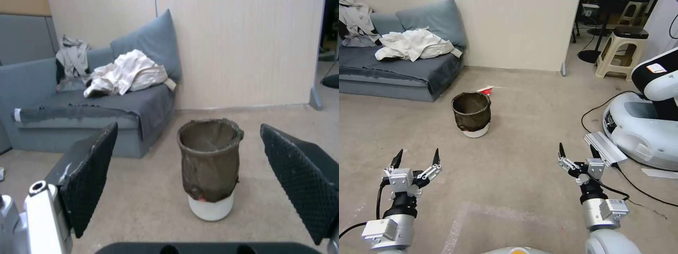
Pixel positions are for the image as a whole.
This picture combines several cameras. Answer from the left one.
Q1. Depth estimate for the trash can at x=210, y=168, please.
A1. Roughly 591 millimeters from the viewpoint.

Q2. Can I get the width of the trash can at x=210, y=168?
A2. About 207 millimeters across.

